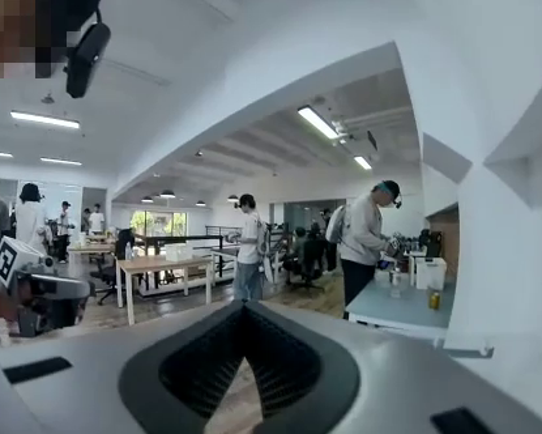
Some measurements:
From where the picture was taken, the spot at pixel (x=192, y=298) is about 2.93 m away.
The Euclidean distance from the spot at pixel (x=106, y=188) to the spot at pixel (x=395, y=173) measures 8.26 m.
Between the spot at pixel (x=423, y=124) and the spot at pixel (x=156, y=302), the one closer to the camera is the spot at pixel (x=423, y=124).
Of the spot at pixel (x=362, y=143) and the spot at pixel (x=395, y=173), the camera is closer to the spot at pixel (x=362, y=143).
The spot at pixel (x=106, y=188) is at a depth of 4.77 m.
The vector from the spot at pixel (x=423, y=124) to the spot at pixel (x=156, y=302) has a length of 3.46 m.
